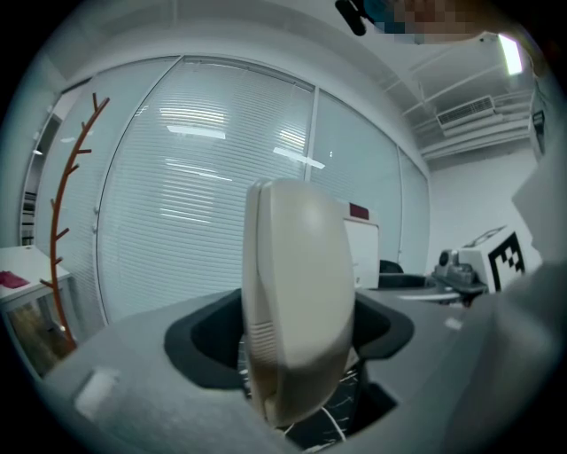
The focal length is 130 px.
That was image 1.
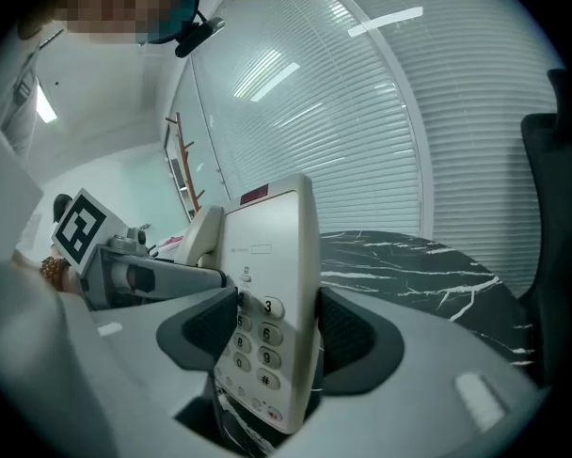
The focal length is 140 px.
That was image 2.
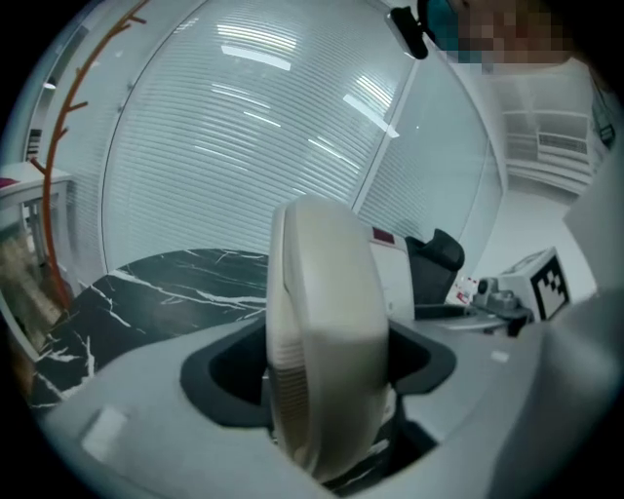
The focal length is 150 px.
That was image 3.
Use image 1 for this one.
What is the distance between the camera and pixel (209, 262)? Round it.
57 centimeters
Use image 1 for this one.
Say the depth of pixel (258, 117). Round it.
64 centimeters
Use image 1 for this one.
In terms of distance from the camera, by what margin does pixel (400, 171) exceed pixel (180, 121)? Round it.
61 centimeters
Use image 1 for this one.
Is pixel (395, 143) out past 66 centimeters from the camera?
Yes
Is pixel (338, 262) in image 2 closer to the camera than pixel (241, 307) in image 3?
No
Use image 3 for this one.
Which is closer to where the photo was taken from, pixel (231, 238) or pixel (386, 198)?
Pixel (231, 238)
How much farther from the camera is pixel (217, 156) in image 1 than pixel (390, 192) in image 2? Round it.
18 centimeters
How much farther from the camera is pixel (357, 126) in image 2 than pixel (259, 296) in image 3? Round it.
5 centimeters
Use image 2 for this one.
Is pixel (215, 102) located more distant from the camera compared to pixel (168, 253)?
No
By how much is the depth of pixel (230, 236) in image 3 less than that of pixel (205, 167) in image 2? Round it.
55 centimeters
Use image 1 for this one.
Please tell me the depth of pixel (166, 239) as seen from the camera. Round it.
50 centimeters
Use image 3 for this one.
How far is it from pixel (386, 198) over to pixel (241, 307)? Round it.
71 centimeters
